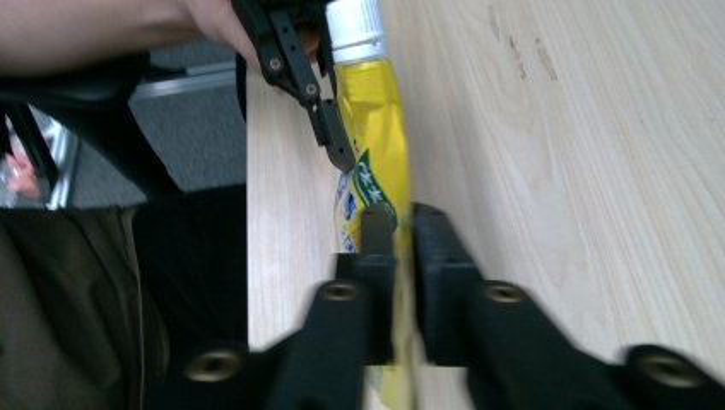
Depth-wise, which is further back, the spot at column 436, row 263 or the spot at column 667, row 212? The spot at column 667, row 212
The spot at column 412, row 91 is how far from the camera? 13.7 inches
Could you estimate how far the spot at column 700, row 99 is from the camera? 12.3 inches
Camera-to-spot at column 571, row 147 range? 12.2 inches
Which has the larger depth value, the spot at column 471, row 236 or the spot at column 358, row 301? The spot at column 471, row 236
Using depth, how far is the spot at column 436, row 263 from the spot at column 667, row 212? 11.8 inches
